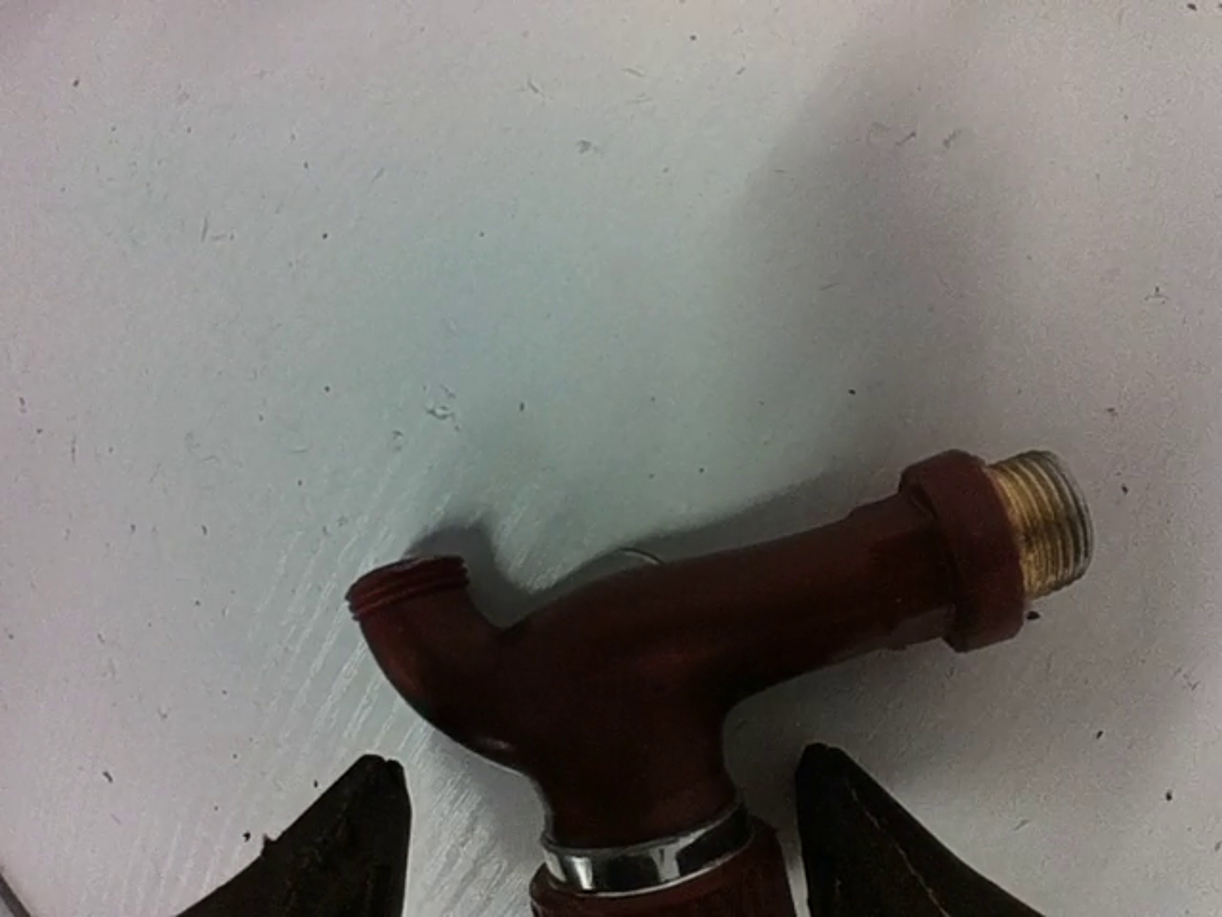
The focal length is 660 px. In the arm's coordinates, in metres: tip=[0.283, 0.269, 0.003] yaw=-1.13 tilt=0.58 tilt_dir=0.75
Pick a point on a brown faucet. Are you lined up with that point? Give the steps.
Brown faucet: at (604, 696)
Going straight down, the gripper lands at: (611, 788)
Offset right in the image ≈ 0.001 m
Offset up in the image ≈ 0.019 m
Image right, in the arm's axes = (cos(yaw), sin(yaw)) = (cos(-1.13), sin(-1.13)) = (0.427, -0.904)
Image up, in the arm's axes = (-sin(yaw), cos(yaw)) = (0.904, 0.427)
Move = offset right × image right + offset up × image up = 0.001 × (0.427, -0.904) + 0.019 × (0.904, 0.427) = (0.018, 0.007) m
Target = tip + move = (0.283, 0.269) + (0.018, 0.007) = (0.301, 0.276) m
Distance to move = √(0.018² + 0.007²) = 0.019 m
Lined up (within 0.02 m)? 0.019 < 0.02, so yes
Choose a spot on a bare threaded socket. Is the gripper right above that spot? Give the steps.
Bare threaded socket: at (1045, 507)
Going straight down, the gripper lands at: (611, 788)
Offset right in the image ≈ 0.063 m
Offset up in the image ≈ 0.042 m
Image right, in the arm's axes = (cos(yaw), sin(yaw)) = (cos(-1.13), sin(-1.13)) = (0.427, -0.904)
Image up, in the arm's axes = (-sin(yaw), cos(yaw)) = (0.904, 0.427)
Move = offset right × image right + offset up × image up = 0.063 × (0.427, -0.904) + 0.042 × (0.904, 0.427) = (0.065, -0.039) m
Target = tip + move = (0.283, 0.269) + (0.065, -0.039) = (0.348, 0.230) m
Distance to move = √(0.065² + (-0.039)²) = 0.076 m
Lined up (within 0.02 m)? 0.076 ≥ 0.02, so no
